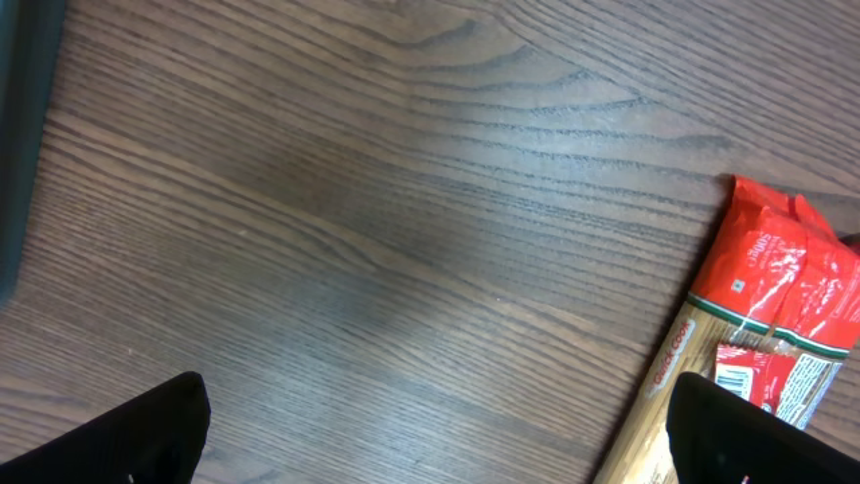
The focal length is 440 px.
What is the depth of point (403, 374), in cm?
25.7
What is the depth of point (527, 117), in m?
0.224
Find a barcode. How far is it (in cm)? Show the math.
Location: (733, 375)
Edges: (716, 379), (752, 384)
Span in the image = √((752 - 716)² + (384 - 379)²) = 36 px
Actual span ≈ 1.7 cm
Distance from the camera = focal length × actual span / span in the image = 440 × 1.7 / 36 = 20.8 cm
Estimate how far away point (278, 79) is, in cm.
22.0
